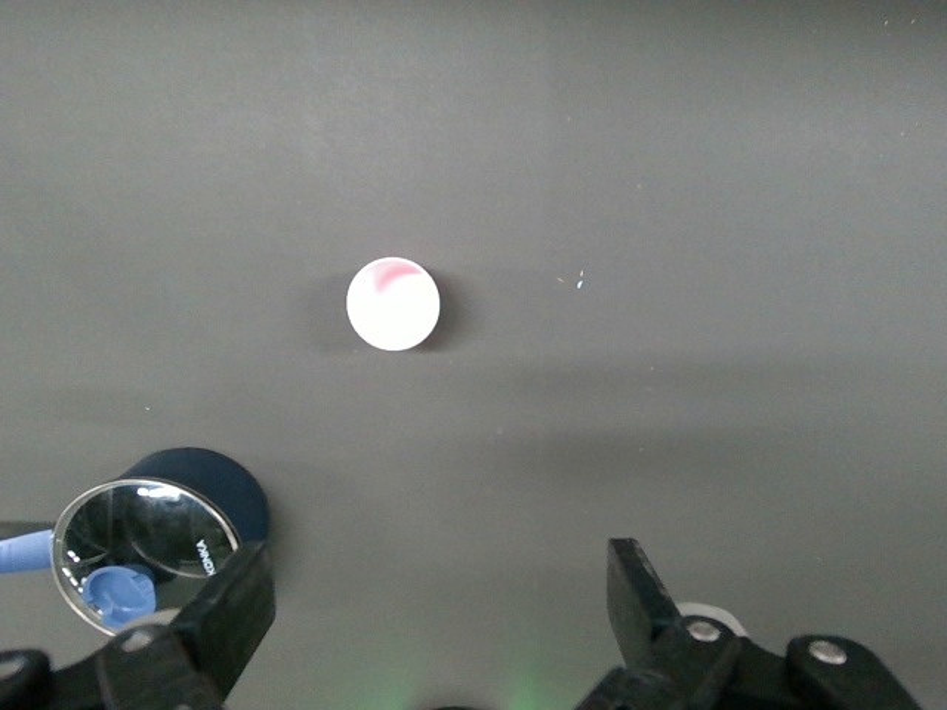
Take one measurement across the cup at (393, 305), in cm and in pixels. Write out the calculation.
Real span ≈ 7.8 cm
Endpoints: (393, 258), (393, 351)
Span in the image = 351 - 258 = 93 px
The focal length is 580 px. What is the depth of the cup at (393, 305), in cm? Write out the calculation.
Depth = focal length · real span / span in the image = 580 · 7.8 / 93 = 48.6 cm
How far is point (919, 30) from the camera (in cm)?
49.9
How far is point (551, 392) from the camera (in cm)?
57.6
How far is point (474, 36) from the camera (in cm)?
49.7
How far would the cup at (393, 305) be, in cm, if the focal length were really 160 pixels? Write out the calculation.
Depth = focal length · real span / span in the image = 160 · 7.8 / 93 = 13.4 cm
